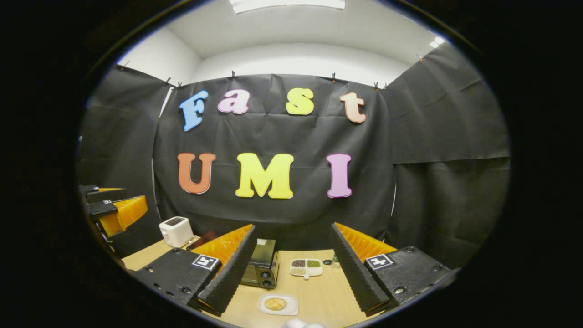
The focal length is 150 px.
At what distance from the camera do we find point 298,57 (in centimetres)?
98.7

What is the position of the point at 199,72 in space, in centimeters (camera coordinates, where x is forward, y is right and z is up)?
(84.4, -86.7, 100.3)

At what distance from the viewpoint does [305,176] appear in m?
0.881

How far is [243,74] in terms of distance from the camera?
2.933 ft

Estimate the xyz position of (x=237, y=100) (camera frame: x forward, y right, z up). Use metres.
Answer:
(0.875, -0.389, 0.533)

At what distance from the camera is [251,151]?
2.917ft

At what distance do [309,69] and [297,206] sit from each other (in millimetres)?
1221

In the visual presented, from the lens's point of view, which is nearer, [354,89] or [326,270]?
[326,270]

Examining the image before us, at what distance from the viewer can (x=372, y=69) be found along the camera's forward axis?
99.1cm

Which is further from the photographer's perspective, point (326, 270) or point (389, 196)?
point (389, 196)

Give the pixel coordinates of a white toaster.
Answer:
[176,231]

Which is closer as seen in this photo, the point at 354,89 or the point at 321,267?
the point at 321,267

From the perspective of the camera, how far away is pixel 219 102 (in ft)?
2.806

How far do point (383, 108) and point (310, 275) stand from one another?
1.361m

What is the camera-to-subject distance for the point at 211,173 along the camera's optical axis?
2.708ft

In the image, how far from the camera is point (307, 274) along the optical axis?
0.502 metres

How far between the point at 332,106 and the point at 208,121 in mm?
889

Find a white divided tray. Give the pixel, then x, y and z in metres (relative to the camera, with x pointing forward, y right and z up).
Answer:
[306,268], at (0.557, 0.073, -0.573)

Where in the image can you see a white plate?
(278, 304)

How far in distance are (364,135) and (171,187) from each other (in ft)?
4.727
